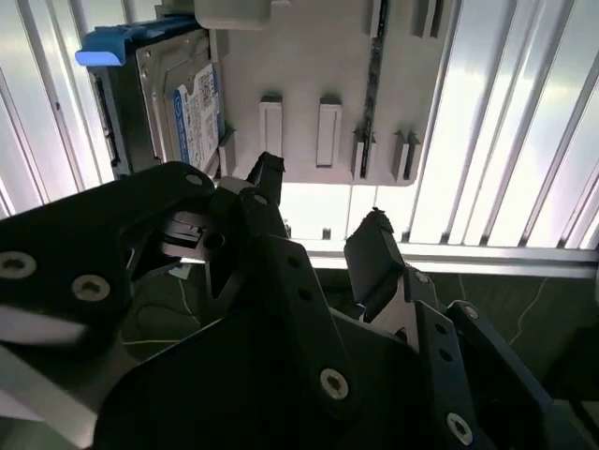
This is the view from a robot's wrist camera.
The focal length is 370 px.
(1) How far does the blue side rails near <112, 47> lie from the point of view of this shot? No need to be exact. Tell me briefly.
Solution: Along the camera's viewing axis, the blue side rails near <112, 47> is 0.14 meters out.
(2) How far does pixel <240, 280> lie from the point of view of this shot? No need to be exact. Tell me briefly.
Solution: Along the camera's viewing axis, pixel <240, 280> is 0.10 meters out.
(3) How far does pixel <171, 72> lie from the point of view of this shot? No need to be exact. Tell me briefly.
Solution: Along the camera's viewing axis, pixel <171, 72> is 0.18 meters out.
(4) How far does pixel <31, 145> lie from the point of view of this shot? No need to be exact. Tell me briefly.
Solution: Along the camera's viewing axis, pixel <31, 145> is 0.33 meters out.
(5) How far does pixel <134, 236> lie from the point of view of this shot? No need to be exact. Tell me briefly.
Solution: Along the camera's viewing axis, pixel <134, 236> is 0.08 meters out.
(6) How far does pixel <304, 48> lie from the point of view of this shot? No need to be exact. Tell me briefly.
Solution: Along the camera's viewing axis, pixel <304, 48> is 0.28 meters out.
